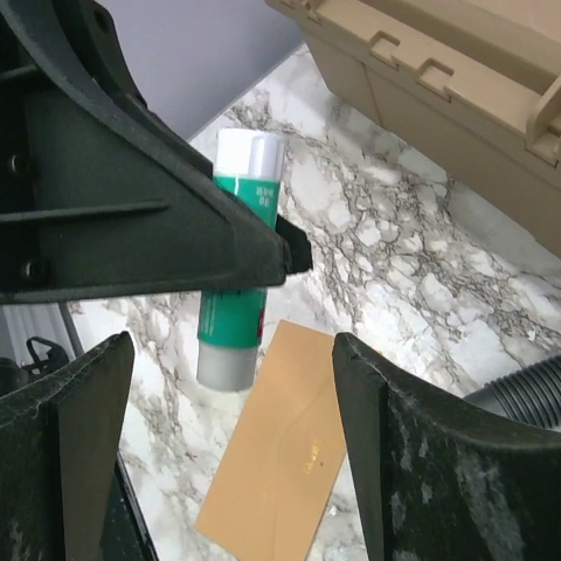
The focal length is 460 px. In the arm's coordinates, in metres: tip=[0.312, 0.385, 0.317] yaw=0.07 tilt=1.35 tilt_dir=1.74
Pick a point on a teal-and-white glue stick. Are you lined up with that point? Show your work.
Teal-and-white glue stick: at (249, 158)
Where the gripper would land if lowered straight down: (231, 343)
Error right in the image ≈ 0.025 m
Error up in the image ≈ 0.034 m
Image right, in the arm's axes = (cos(yaw), sin(yaw)) = (cos(0.07), sin(0.07)) = (0.998, 0.070)
Image up, in the arm's axes = (-sin(yaw), cos(yaw)) = (-0.070, 0.998)
Move = error right * image right + error up * image up = 0.025 * (0.998, 0.070) + 0.034 * (-0.070, 0.998) = (0.023, 0.036) m
Goal = tip + move = (0.312, 0.385) + (0.023, 0.036) = (0.335, 0.421) m
Length of the move = sqrt(0.023^2 + 0.036^2) = 0.043 m
Lined up (within 0.02 m)? 0.043 >= 0.02, so no
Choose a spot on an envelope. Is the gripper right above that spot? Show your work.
Envelope: at (264, 503)
Where the gripper would land if lowered straight down: (231, 343)
Error right in the image ≈ -0.113 m (as if seen from straight overhead; perspective puts the point's pixel right of the landing spot)
Error up in the image ≈ -0.044 m
Image right, in the arm's axes = (cos(yaw), sin(yaw)) = (cos(0.07), sin(0.07)) = (0.998, 0.070)
Image up, in the arm's axes = (-sin(yaw), cos(yaw)) = (-0.070, 0.998)
Move = error right * image right + error up * image up = -0.113 * (0.998, 0.070) + (-0.044) * (-0.070, 0.998) = (-0.110, -0.052) m
Goal = tip + move = (0.312, 0.385) + (-0.110, -0.052) = (0.202, 0.333) m
Length of the move = sqrt((-0.110)^2 + (-0.052)^2) = 0.122 m
Lined up (within 0.02 m)? 0.122 >= 0.02, so no
